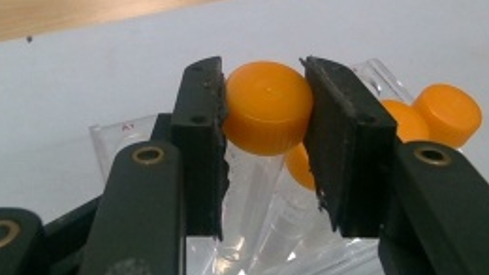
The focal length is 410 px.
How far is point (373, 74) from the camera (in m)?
0.22
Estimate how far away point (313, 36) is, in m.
0.34
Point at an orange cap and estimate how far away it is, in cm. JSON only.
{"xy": [444, 104], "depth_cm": 13.7}
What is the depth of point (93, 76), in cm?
29.0
